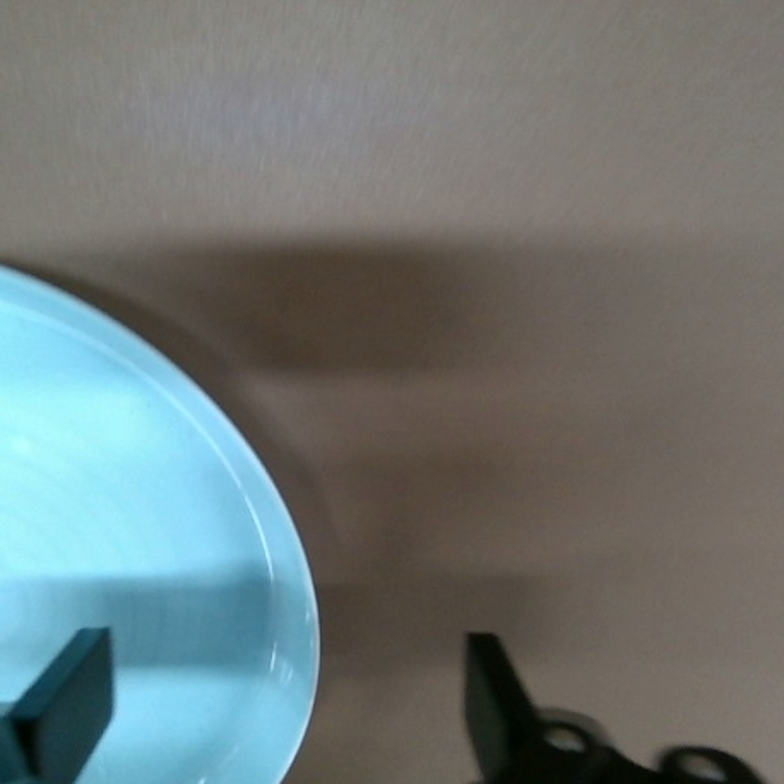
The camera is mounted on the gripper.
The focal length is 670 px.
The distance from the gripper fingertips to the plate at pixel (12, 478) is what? It measures 0.082 m.
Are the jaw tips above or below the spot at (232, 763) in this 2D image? In the 2D image, the jaw tips are above the spot at (232, 763).
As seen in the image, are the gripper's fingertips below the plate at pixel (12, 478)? Yes.
